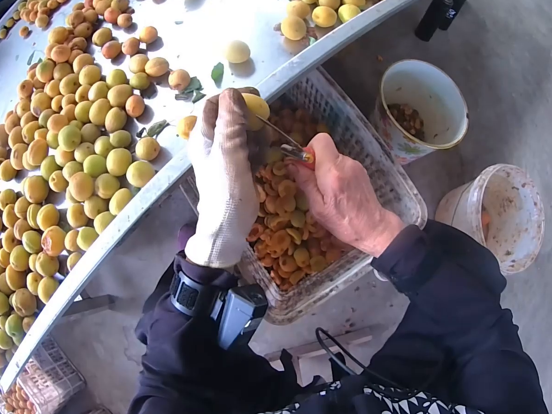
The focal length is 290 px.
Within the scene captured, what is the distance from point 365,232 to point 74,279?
0.389 m

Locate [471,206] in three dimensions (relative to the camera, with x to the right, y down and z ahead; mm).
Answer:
(429, -6, 519)

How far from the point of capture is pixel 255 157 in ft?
0.857

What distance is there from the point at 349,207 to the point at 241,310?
0.141 metres

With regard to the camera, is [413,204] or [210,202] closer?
[210,202]

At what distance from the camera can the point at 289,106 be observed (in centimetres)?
73.7

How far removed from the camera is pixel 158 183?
326mm

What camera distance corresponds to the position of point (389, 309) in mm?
723

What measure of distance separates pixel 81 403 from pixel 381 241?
49.91 inches

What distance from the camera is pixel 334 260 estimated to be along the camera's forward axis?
0.677 meters

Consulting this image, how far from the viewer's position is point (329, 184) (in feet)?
0.878

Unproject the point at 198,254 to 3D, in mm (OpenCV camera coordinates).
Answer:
(-68, 42, 244)

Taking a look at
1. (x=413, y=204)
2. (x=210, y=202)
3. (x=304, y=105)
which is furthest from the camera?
(x=304, y=105)

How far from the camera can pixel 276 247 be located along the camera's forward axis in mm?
660

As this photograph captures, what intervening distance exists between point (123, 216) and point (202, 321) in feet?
0.559

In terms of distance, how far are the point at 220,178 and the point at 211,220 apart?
1.47 inches

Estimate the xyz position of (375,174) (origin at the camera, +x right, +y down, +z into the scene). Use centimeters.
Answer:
(20.8, -6.9, 57.1)

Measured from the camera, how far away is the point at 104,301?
76.4cm

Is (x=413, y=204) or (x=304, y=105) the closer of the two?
(x=413, y=204)

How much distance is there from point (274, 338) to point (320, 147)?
62.1 centimetres

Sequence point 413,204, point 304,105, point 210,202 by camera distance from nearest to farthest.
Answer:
1. point 210,202
2. point 413,204
3. point 304,105

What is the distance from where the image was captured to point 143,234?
29.11 inches
